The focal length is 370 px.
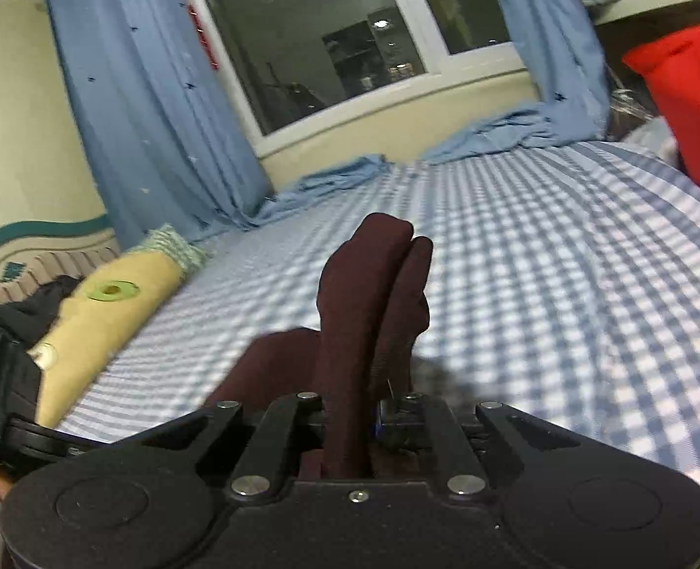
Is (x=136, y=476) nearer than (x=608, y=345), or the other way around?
(x=136, y=476)

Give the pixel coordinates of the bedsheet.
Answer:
(551, 272)

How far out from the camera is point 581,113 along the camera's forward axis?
819 millimetres

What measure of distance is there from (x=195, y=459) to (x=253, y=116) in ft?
5.559

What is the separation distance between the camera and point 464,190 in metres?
0.794

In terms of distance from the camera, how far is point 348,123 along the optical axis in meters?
1.351

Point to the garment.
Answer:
[370,296]

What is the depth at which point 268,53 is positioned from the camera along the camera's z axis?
4.484 feet

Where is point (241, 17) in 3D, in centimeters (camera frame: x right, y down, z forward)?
(-50.4, -121.8, 129.7)

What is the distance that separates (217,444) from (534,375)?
28.2 cm

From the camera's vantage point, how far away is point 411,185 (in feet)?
3.306

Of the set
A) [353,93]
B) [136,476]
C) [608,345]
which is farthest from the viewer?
[353,93]

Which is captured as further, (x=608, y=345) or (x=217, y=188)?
(x=217, y=188)

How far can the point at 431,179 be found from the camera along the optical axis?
0.980 m

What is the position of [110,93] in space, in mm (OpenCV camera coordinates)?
(-1172, -933, 1330)

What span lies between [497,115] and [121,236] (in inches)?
72.36

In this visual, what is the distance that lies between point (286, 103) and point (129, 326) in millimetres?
1136

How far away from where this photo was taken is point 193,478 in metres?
0.054

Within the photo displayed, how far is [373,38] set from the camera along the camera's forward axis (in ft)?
4.121
